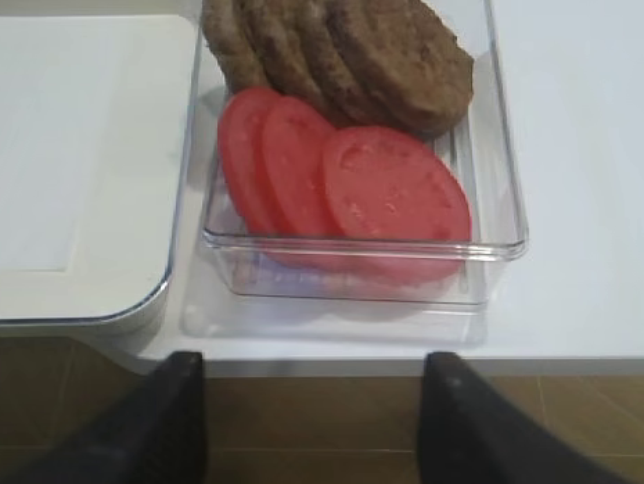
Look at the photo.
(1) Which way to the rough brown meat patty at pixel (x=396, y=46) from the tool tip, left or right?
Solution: Right
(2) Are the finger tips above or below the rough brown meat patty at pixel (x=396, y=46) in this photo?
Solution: Below
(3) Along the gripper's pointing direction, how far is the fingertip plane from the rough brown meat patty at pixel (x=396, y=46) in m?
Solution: 0.251 meters
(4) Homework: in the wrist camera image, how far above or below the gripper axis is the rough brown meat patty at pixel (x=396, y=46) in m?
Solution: 0.043 meters up
